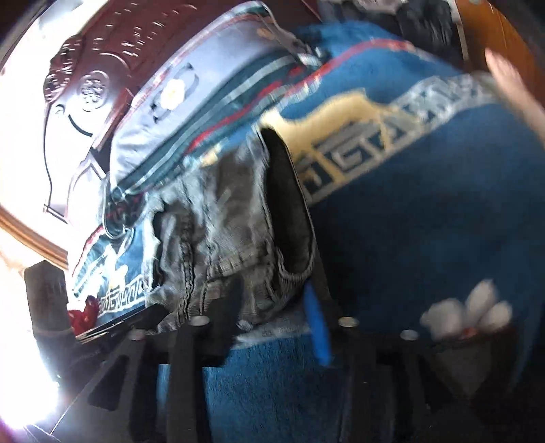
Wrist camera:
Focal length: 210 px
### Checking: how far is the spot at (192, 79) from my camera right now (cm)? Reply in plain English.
From where the picture was taken, the spot at (192, 79) is about 37.4 cm away.

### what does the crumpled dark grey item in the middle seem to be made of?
some kind of fabric

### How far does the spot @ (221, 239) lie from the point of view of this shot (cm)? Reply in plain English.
Measured from the camera, the spot @ (221, 239) is 15.4 cm away.

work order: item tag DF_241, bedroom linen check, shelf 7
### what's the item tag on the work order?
the item tag is DF_241.

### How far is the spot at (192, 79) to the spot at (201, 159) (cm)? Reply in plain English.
The distance from the spot at (192, 79) to the spot at (201, 159) is 21.3 cm.

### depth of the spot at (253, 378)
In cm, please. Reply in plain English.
The spot at (253, 378) lies at roughly 14.2 cm from the camera.

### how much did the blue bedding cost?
i can't tell what the bedding cost from a photo.

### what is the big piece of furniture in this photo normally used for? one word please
sleeping

